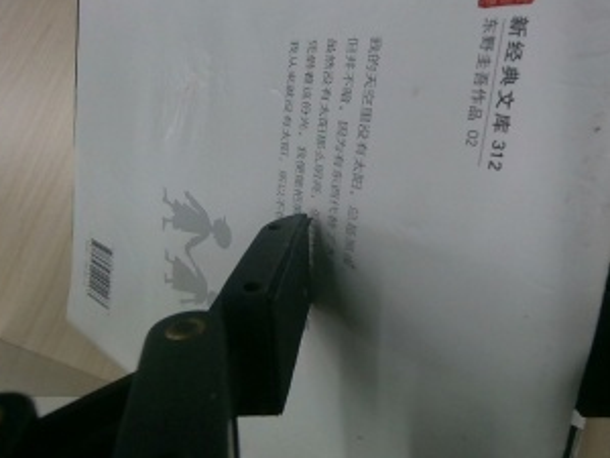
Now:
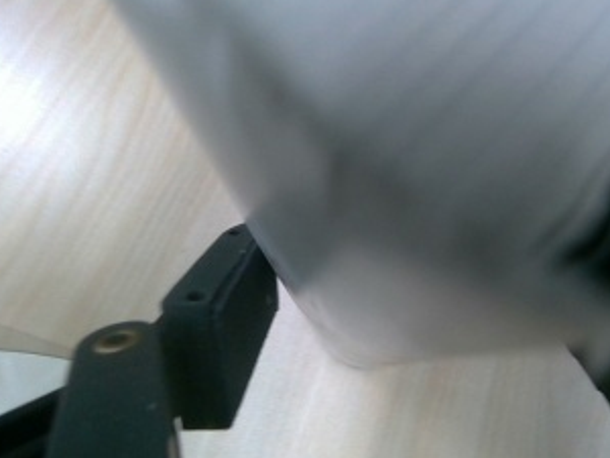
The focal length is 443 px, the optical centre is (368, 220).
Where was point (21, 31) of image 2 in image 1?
[45, 77]
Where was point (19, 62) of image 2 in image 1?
[44, 107]
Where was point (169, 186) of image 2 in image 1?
hidden
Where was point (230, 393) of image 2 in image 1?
on the gripper
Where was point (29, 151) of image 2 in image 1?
[55, 190]
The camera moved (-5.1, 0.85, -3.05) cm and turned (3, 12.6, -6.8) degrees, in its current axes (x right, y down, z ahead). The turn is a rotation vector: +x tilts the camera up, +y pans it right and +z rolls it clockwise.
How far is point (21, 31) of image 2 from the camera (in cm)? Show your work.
Same point in image 1: (45, 77)
Lens distortion: small
With the camera's turn undone = (45, 77) rotated by (-3, -12.6, 6.8) degrees = (-102, 24)
Parallax in x = -102 - 21 = -123 px
Pixels from centre = -102 - 368 = -470 px
Depth = (focal length × move right - pixels from centre × move ahead) / parallax = (443 × (-5.1) - (-470) × (-3.05)) / (-123) = (-2259.3 - 1433.5) / (-123) = -3692.8 / (-123) = 30.0 cm
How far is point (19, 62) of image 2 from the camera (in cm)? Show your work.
Same point in image 1: (44, 107)
Lens distortion: small
With the camera's turn undone = (44, 107) rotated by (-3, -12.6, 6.8) degrees = (-110, 58)
Parallax in x = -110 - 19 = -129 px
Pixels from centre = -110 - 368 = -478 px
Depth = (focal length × move right - pixels from centre × move ahead) / parallax = (443 × (-5.1) - (-478) × (-3.05)) / (-129) = (-2259.3 - 1457.9) / (-129) = -3717.2 / (-129) = 28.8 cm
